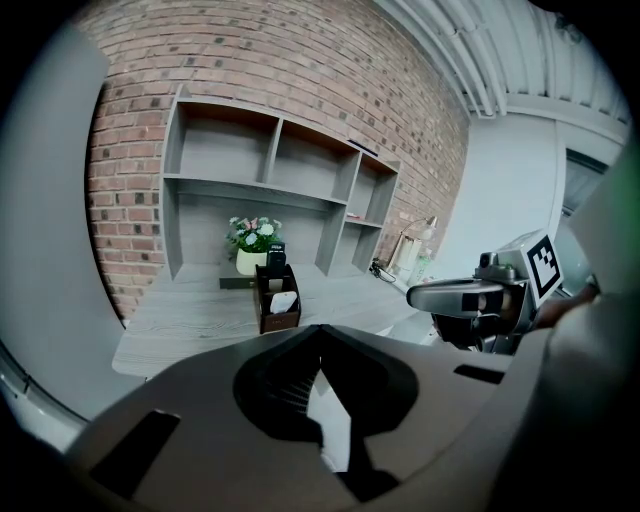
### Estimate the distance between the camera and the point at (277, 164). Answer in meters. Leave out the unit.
0.514

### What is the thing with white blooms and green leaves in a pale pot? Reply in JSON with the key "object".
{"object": "potted flowers"}

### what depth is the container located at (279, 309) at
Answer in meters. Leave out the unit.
0.337

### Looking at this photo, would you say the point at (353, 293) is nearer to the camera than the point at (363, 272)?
Yes.

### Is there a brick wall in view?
Yes, there is a brick wall behind the shelves.

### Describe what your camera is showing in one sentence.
A wide fisheye view shows a pale wooden desk with a shelf unit against a brick wall, holding a potted plant and a dark organizer, with gripper parts in the foreground.

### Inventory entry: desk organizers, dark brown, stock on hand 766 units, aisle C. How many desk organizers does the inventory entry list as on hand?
766 units

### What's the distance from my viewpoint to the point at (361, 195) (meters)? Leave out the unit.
0.742

